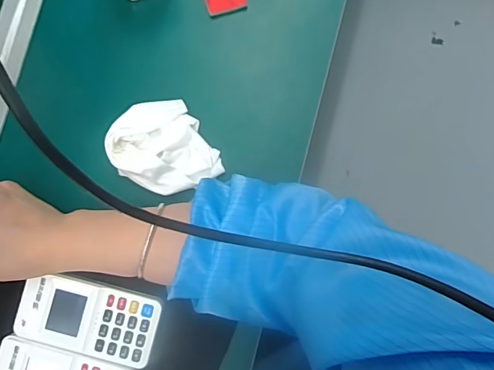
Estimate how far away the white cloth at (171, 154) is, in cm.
40.6
